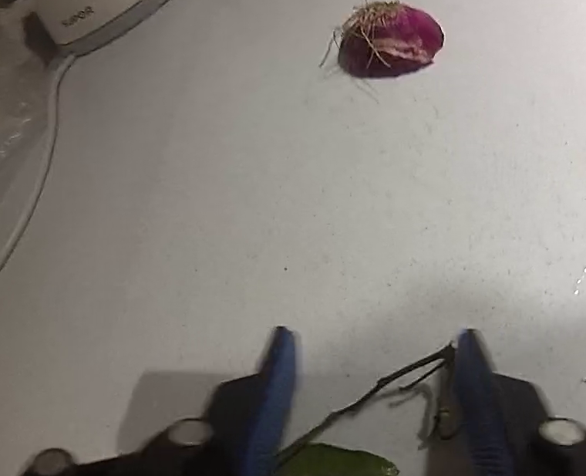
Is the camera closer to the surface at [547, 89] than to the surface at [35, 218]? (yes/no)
Yes.
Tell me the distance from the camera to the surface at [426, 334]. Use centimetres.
13.0
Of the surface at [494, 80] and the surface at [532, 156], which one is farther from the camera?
surface at [494, 80]
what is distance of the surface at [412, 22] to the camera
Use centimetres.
18.5
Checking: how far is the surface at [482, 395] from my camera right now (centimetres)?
8.6
